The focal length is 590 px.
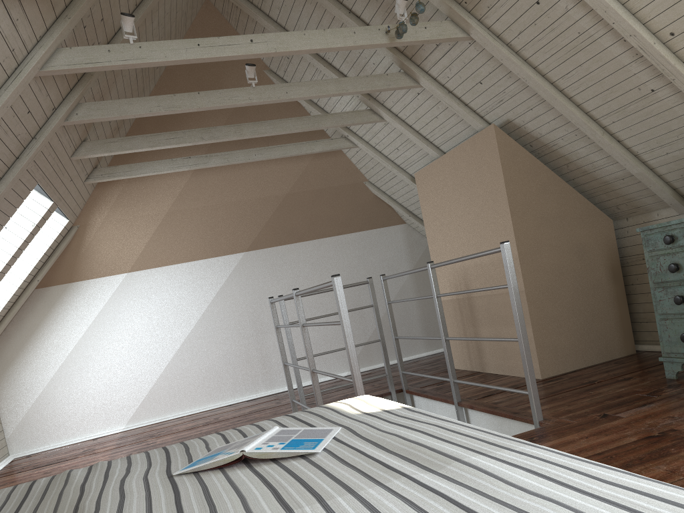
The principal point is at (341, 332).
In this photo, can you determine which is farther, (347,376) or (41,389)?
(347,376)

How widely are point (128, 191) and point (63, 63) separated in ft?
7.25

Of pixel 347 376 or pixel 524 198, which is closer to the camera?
pixel 524 198

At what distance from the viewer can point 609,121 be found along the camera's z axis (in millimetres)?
3021

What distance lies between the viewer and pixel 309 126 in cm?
394

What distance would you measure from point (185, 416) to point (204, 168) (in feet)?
6.79

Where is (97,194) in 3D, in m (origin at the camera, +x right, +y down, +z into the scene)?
(-1.87, -1.05, 4.49)

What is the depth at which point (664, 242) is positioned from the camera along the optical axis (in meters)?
2.73

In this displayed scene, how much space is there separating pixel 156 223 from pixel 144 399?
4.87 feet

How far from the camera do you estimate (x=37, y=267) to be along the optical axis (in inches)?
173

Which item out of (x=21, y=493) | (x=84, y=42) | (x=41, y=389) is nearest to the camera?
(x=21, y=493)

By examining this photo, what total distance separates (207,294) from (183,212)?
2.44 feet

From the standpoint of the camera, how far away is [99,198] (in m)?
4.51

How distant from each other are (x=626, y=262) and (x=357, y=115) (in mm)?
2024

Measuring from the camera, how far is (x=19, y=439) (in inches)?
186

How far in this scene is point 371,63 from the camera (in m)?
3.66

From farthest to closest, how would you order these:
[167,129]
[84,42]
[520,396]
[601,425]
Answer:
[167,129] → [520,396] → [84,42] → [601,425]

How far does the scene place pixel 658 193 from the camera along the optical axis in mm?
3250

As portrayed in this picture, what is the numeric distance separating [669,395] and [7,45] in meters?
3.03

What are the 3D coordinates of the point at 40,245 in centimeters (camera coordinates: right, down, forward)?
(-222, -64, 432)

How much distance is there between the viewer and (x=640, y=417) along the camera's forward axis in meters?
2.40

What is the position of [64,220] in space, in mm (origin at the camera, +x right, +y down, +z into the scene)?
(-2062, -838, 4363)

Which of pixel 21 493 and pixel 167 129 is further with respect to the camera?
pixel 167 129
